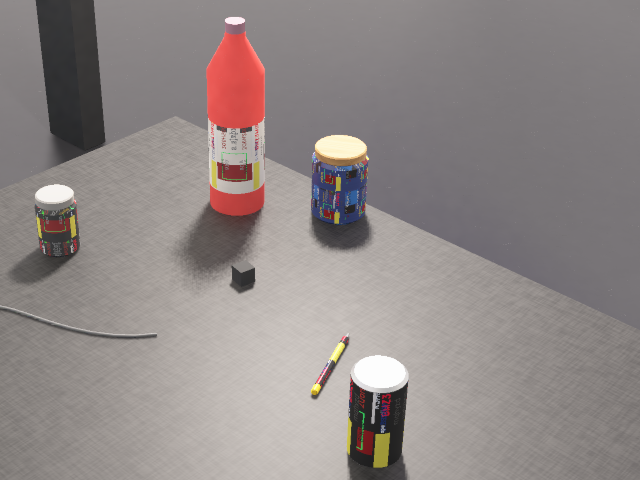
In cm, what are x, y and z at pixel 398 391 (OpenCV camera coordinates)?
(8.8, 17.0, 125.8)

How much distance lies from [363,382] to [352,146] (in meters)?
0.575

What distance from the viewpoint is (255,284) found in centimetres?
163.0

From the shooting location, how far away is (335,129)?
4044mm

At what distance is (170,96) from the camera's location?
4.240 metres

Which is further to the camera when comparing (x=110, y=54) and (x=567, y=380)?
(x=110, y=54)

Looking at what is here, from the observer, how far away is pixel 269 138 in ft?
13.026

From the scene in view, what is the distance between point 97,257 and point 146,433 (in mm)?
403

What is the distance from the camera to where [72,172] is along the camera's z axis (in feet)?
6.221

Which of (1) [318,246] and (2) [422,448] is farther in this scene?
(1) [318,246]

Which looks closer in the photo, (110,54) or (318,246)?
(318,246)

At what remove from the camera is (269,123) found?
407.0 centimetres

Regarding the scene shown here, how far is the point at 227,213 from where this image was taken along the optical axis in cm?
179.2

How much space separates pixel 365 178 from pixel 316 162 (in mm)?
82

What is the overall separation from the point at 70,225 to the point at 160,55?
9.896 feet

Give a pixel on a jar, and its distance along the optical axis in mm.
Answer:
(57, 220), 1636 mm

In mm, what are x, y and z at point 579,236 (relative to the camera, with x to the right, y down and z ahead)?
(803, -11, 3470)

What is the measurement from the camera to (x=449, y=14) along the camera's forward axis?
16.557ft
